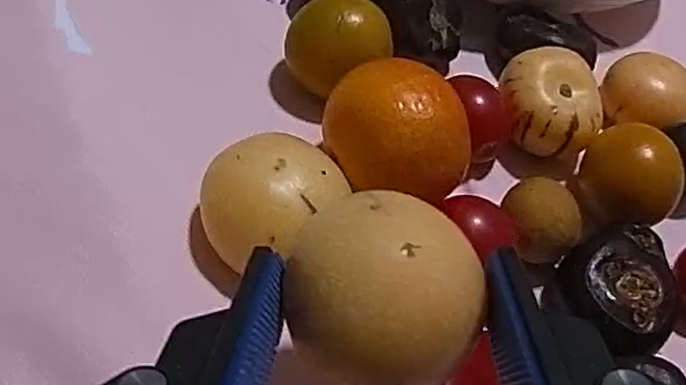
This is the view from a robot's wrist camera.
To drag a cursor across this photo from the tan fruit @ (549, 87) to the round pale-yellow smooth-skinned fruit @ (382, 284), which way would you move the mouse, left or right?
(A) left (B) right
=> (A)
If the round pale-yellow smooth-skinned fruit @ (382, 284) slid steadily leftward across the picture while the tan fruit @ (549, 87) stayed put, would their side-to-side gap shrink at first?
(A) yes (B) no
=> (B)
If the true camera distance of the tan fruit @ (549, 87) were mistakenly recorded as the distance of the round pale-yellow smooth-skinned fruit @ (382, 284), would the recorded value for the round pale-yellow smooth-skinned fruit @ (382, 284) be too high or too low?
(A) too high (B) too low
=> (A)
